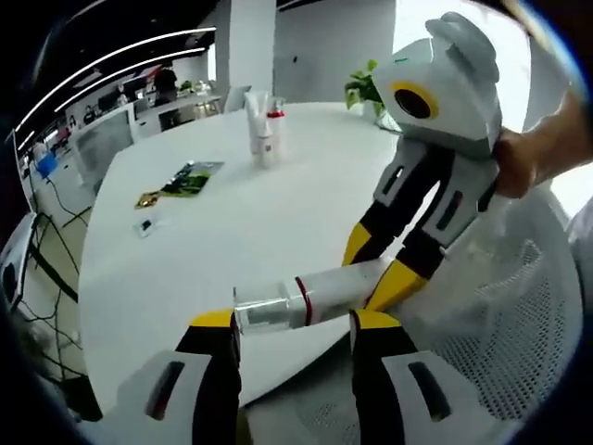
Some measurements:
Operator: Guess how far the spot at pixel (309, 94) is from the lens. Measure in centimetres. No need to be exact. Tell me briefly.
Robot: I'd say 267 cm.
Operator: Guess how far the spot at pixel (232, 330) is from the lens. Measure in centimetres. No need to be exact. Tell me briefly.
Robot: I'd say 8 cm.
Operator: Guess how far the spot at pixel (157, 117) is from the lens. Measure in centimetres. No need to be exact. Tell me briefly.
Robot: I'd say 151 cm.
Operator: Guess how far the spot at pixel (467, 215) is from the lens. Measure in centimetres. No need to be exact. Tell me briefly.
Robot: I'd say 8 cm.
Operator: Guess how far the spot at pixel (363, 228) is from the lens. Measure in centimetres. No need to be exact. Tell me briefly.
Robot: I'd say 15 cm.
Operator: Guess how far the spot at pixel (286, 309) is from the lens. Measure in centimetres. No need to be exact. Tell me briefly.
Robot: I'd say 11 cm.
Operator: Along the viewing direction, how far away is the spot at pixel (212, 148) (centimetres)? No need to be exact. Tell me briefly.
Robot: It's roughly 56 cm from the lens.
Operator: The spot at pixel (467, 215) and the spot at pixel (232, 330): distance (centimetres)? No need to be exact. Tell me briefly.
Robot: Roughly 14 cm in a straight line.
